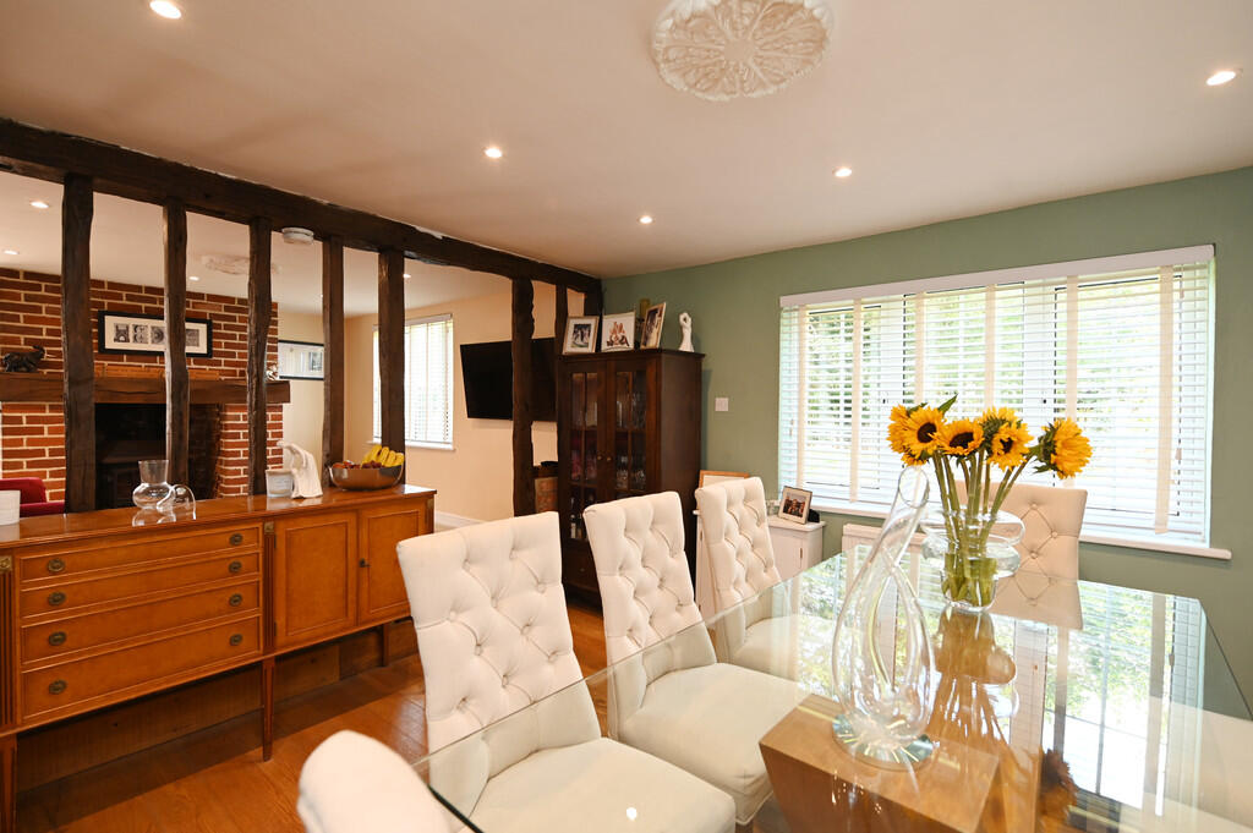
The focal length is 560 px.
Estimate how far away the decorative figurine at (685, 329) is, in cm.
376.0
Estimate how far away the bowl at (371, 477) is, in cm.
265.0
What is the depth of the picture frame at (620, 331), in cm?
390.0
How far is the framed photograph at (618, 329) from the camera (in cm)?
390.0
